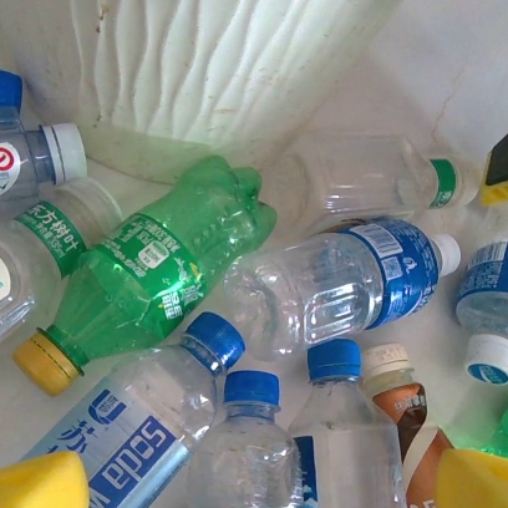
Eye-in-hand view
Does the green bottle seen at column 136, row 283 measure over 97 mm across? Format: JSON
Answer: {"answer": false}
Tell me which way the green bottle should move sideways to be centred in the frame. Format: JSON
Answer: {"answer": "right"}
